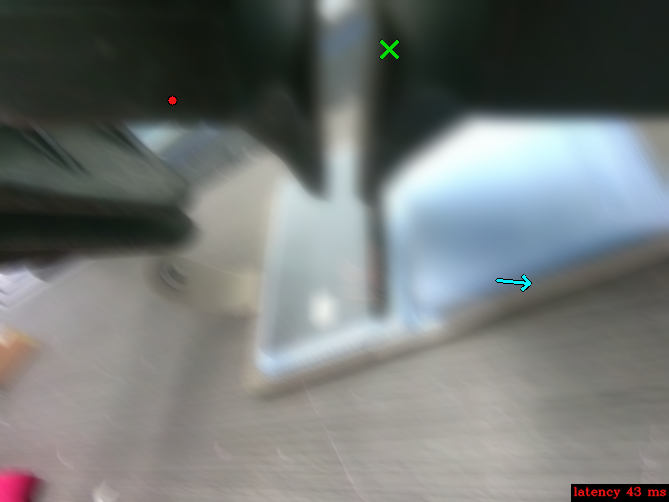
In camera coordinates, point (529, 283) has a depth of one hundred nineteen millimetres.
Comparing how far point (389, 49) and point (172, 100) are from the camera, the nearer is point (172, 100).
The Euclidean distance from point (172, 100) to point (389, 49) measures forty-six millimetres.
